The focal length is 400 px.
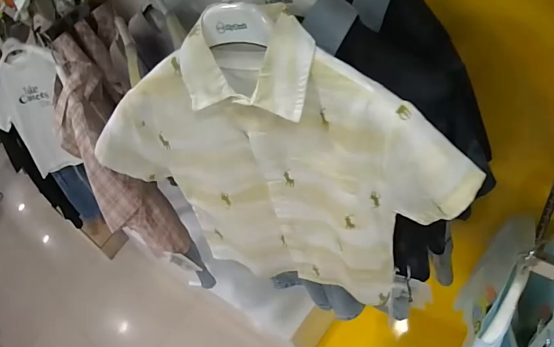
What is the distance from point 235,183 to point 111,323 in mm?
1544

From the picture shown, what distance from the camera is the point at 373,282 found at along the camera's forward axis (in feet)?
1.72

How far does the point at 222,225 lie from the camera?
593 millimetres

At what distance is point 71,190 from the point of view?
1459 mm

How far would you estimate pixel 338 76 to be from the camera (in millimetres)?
346

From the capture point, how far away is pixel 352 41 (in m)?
0.38

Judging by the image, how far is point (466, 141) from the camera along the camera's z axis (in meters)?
0.38

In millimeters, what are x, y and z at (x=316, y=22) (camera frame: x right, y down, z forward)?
(31, -148, 376)

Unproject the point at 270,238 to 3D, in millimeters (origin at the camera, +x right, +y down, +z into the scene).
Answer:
(-10, 92, 574)

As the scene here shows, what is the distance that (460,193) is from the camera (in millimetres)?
346

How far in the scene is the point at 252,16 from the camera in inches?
14.01

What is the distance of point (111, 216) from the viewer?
72.5cm

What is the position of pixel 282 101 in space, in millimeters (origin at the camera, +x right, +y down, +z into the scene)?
(3, -68, 382)
